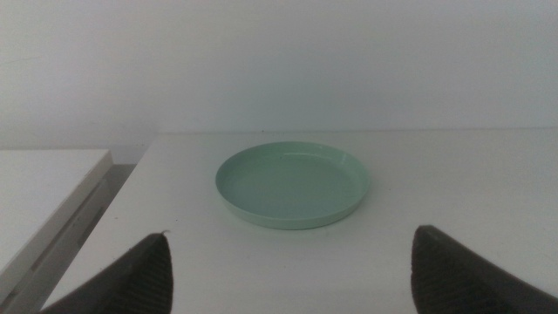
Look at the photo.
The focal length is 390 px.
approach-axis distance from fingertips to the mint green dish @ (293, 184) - 34 cm
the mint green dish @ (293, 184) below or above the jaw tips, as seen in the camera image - above
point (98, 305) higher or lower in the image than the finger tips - lower
